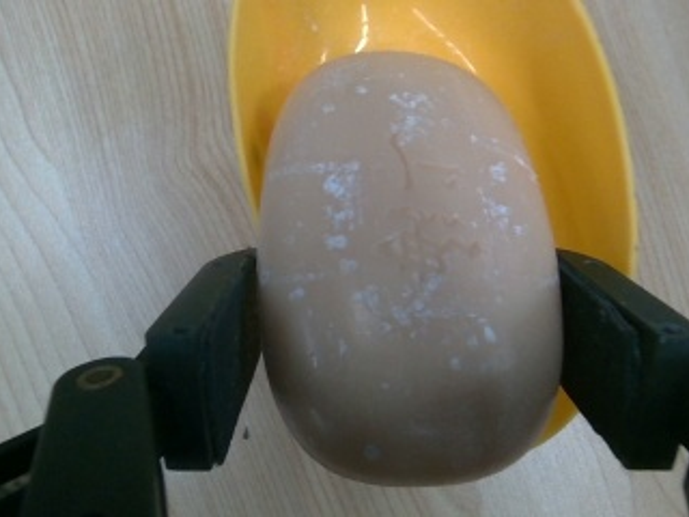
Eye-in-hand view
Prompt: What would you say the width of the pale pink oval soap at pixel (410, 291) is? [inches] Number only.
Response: 2.0

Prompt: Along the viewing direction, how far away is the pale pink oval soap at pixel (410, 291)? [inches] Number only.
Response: 2.9

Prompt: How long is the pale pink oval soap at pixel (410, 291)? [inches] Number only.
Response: 2.9

